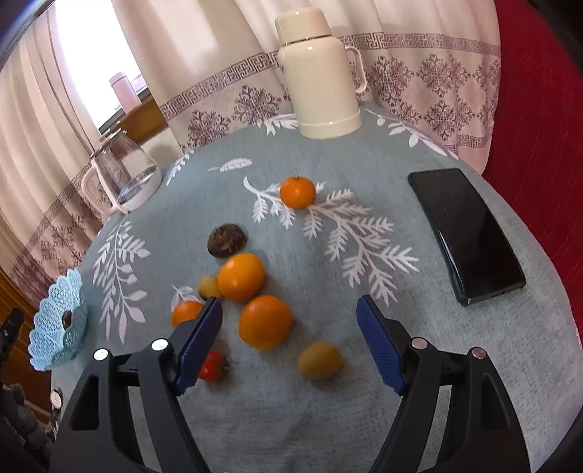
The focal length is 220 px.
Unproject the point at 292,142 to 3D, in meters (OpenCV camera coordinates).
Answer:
(0.004, -0.180, 0.385)

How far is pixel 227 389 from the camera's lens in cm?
14.1

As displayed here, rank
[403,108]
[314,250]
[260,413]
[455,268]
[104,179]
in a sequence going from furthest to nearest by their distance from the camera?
1. [403,108]
2. [104,179]
3. [314,250]
4. [455,268]
5. [260,413]

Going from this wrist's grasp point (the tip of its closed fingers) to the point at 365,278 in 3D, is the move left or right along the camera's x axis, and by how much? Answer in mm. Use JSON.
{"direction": "right", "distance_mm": 61}

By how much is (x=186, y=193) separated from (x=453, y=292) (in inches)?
16.64

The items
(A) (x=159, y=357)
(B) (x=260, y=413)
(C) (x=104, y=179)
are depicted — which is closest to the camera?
(A) (x=159, y=357)

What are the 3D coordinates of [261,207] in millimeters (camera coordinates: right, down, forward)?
(-35, -41, 277)

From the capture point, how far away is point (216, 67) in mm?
439

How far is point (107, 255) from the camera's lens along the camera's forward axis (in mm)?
347

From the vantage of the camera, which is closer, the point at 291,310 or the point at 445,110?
the point at 291,310

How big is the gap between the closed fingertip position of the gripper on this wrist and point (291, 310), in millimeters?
51

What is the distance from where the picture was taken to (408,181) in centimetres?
23.2

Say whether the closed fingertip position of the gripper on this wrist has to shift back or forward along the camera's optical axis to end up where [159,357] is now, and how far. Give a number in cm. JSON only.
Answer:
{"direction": "back", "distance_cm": 6.8}

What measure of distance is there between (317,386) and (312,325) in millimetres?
48

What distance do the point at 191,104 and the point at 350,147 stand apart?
47.0 cm

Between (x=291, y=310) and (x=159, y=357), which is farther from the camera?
(x=291, y=310)

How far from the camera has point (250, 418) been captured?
0.120 metres

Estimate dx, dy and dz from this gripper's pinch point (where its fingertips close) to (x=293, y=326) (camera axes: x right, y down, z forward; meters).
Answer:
(0.002, 0.031, 0.037)

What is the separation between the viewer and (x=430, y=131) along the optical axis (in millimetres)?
596

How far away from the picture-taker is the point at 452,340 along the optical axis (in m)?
0.115

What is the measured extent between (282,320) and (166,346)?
0.095 m

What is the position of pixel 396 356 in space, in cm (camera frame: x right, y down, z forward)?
(3.8, 4.2, 6.6)

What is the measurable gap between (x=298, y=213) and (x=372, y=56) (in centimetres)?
51.7

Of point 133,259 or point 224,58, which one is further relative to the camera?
point 224,58

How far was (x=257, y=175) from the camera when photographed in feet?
1.082

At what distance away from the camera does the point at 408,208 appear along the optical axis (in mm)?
207

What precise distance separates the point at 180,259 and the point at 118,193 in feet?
1.204
